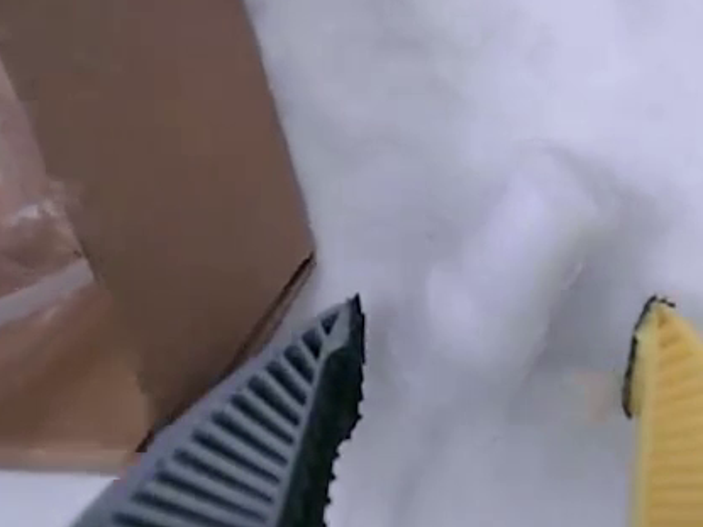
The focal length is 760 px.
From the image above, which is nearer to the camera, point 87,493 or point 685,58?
point 685,58

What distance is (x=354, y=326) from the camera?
12.2 centimetres

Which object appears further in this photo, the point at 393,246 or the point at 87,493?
the point at 87,493

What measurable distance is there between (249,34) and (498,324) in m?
0.07

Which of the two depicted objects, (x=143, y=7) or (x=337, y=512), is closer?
(x=143, y=7)

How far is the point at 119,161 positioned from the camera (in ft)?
0.32

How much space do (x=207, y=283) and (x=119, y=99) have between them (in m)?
0.03

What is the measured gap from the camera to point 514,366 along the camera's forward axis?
0.14 metres

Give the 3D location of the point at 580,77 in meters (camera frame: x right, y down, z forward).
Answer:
(0.034, -0.028, 0.111)

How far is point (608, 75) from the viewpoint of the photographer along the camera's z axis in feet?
0.36

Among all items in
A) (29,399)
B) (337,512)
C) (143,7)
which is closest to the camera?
(143,7)

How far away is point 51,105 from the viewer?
8.7cm

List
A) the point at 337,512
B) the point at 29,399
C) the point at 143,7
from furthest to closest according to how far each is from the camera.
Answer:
the point at 337,512
the point at 29,399
the point at 143,7

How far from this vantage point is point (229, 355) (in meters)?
0.12

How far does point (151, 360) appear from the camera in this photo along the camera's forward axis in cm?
10.2

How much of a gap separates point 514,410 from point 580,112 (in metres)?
0.06

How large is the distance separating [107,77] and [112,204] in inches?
0.61

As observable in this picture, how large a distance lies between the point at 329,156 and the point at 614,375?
2.51 inches

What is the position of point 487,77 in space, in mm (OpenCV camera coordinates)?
(21, -29, 116)

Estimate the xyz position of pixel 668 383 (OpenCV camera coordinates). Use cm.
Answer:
(4.3, 1.6, 10.2)

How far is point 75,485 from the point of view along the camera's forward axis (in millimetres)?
209

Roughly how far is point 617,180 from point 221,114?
0.203ft

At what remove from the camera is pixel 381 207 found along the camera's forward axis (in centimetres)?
13.5
